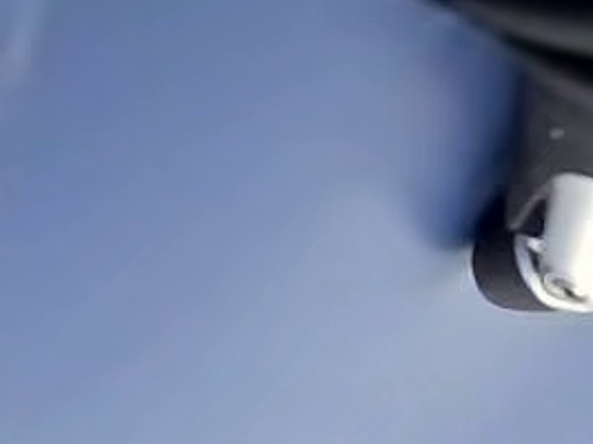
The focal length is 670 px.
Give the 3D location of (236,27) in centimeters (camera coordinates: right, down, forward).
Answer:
(-0.6, -1.8, 6.1)

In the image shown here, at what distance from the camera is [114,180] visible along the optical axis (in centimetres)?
5.8

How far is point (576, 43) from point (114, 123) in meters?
0.047

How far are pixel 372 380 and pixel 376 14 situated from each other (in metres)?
0.048

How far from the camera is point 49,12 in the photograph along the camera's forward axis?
0.052m

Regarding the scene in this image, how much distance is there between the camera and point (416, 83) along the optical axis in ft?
0.251

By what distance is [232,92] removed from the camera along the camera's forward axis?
0.063 meters

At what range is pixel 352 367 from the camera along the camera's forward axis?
0.090 m

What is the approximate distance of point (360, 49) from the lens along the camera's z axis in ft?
0.232

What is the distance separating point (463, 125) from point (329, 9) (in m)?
0.025

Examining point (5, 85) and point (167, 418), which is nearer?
point (5, 85)

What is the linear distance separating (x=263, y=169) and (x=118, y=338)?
2.2cm

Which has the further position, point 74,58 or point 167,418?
point 167,418

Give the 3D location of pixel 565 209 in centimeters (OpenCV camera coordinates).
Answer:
(3.2, -0.2, 8.8)

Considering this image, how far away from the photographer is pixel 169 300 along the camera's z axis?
6.7cm

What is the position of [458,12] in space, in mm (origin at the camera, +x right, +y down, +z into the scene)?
(17, -22, 74)

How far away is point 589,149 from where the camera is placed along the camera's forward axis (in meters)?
0.082

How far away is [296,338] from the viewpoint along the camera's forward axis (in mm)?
81
